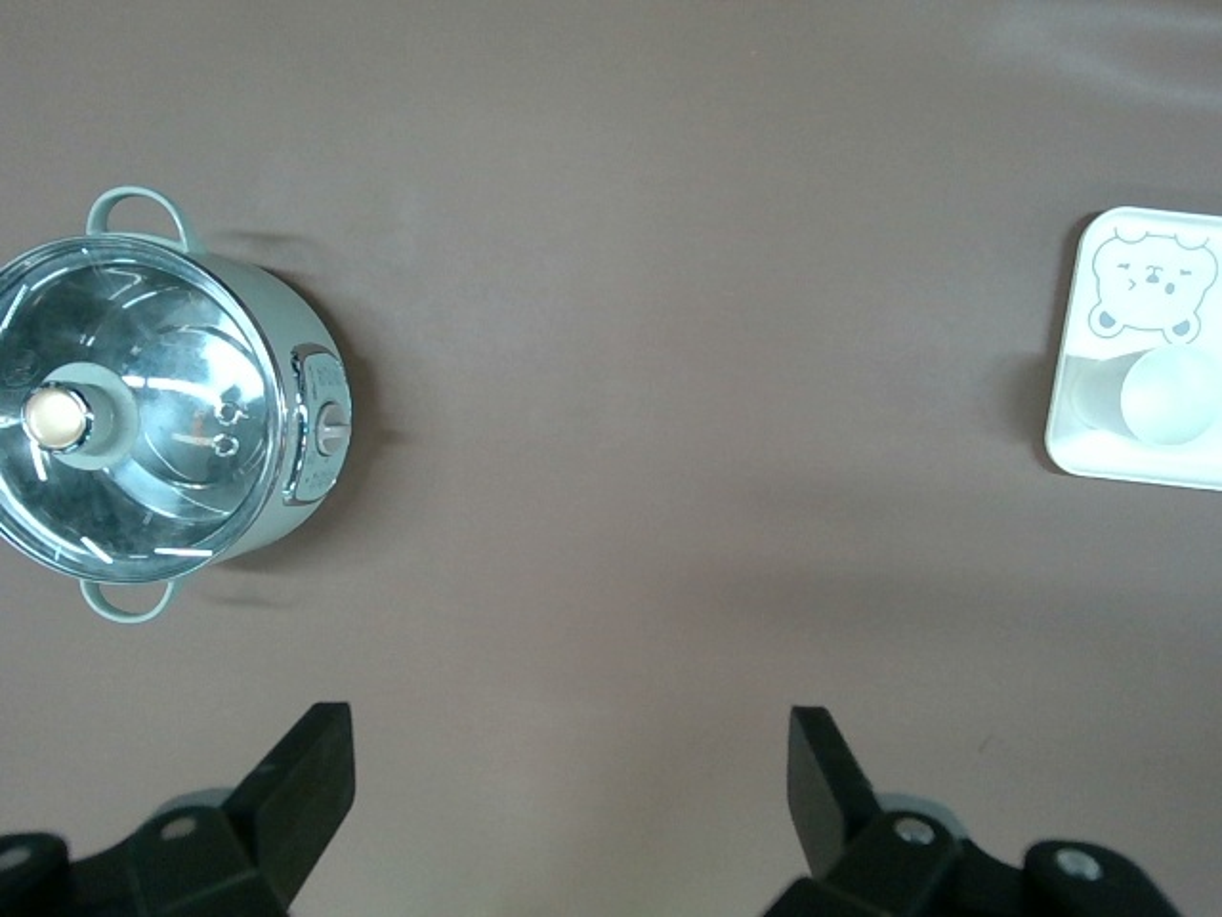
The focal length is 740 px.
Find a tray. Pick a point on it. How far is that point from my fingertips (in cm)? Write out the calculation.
Where the fingertips would meet: at (570, 746), depth ≈ 16.4 cm
Tray: at (1062, 430), depth ≈ 61.7 cm
Forward = object depth - fingertip depth = 61.7 - 16.4 = 45.3 cm
Right of the fingertips ≈ 38.5 cm
Down from the fingertips ≈ -9.2 cm
Total distance = √(forward² + right² + down²) = √(45.3² + 38.5² + (-9.2)²) = 60.2 cm
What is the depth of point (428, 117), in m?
0.61
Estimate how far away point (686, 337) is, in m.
0.63
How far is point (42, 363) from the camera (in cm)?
54.0
